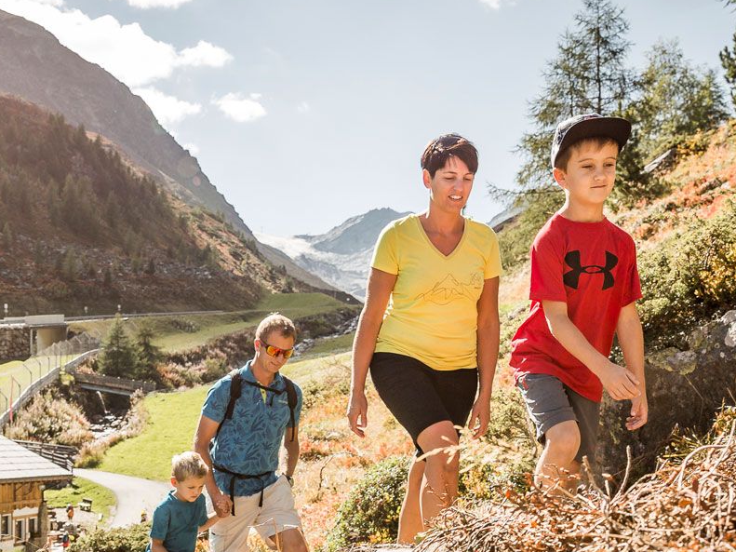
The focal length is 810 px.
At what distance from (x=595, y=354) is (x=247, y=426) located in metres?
2.16

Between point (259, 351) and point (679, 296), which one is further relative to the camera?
point (679, 296)

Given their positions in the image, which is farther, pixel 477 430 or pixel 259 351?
pixel 259 351

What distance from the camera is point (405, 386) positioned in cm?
369

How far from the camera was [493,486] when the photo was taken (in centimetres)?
596

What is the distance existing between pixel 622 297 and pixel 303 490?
897 cm

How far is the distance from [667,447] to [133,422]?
36164 mm

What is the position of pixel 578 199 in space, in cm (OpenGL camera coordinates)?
(87, 32, -363)

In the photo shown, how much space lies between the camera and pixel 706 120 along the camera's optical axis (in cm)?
3973

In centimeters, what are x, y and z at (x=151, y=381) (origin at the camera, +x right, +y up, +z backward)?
(-1301, -632, -4699)

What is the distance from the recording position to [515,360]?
3516 mm

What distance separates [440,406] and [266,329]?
1318 mm

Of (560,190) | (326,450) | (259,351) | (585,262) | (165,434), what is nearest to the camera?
(585,262)

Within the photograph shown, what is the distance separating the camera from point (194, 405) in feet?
130

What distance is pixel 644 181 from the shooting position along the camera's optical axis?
2091 cm

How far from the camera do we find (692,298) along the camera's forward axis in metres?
6.82

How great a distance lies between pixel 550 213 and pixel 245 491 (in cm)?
2129

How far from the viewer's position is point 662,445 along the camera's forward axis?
19.1 feet

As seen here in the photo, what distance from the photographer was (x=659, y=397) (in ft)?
19.9

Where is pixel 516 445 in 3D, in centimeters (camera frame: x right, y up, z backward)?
(128, -151, -749)

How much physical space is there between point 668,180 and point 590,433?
18.7 meters

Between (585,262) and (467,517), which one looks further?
(585,262)

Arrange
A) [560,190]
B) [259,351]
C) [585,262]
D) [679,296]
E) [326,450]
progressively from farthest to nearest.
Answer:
[560,190] → [326,450] → [679,296] → [259,351] → [585,262]
